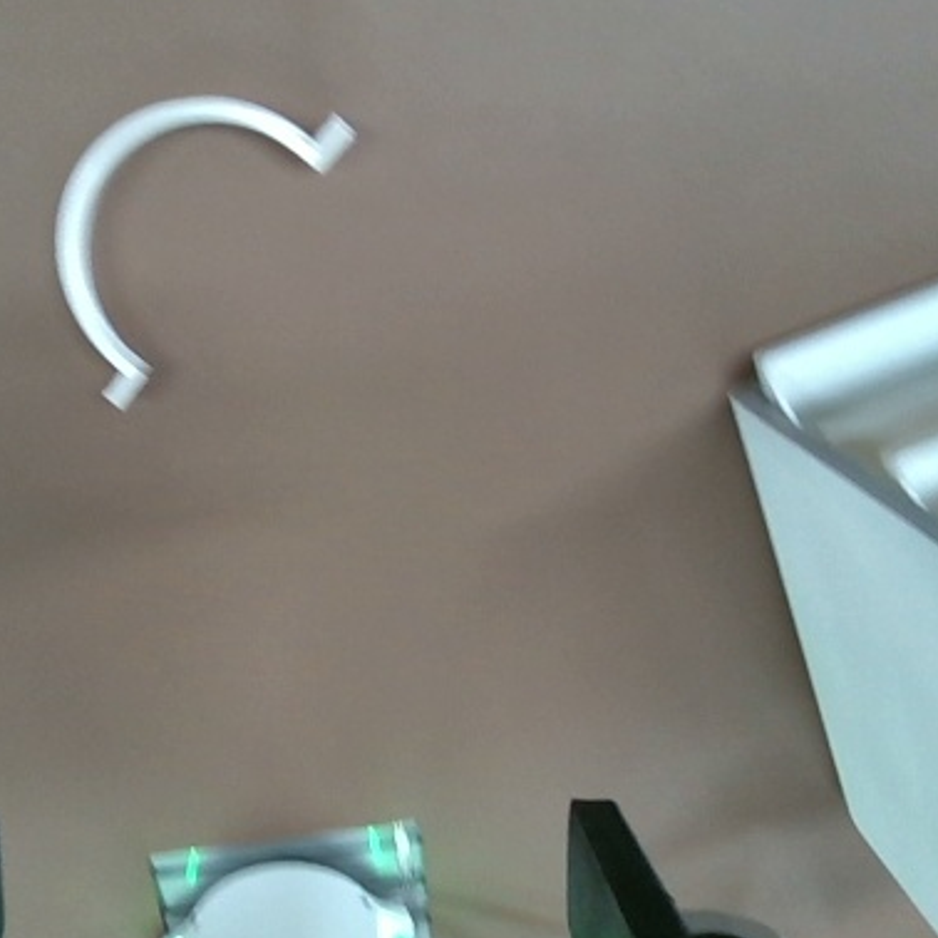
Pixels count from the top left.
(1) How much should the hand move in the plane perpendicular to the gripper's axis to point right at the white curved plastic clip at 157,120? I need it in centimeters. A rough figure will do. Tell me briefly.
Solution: Approximately 9cm left and 21cm up.
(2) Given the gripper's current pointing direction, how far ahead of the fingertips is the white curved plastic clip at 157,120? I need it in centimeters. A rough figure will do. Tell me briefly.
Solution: Close to 35cm.
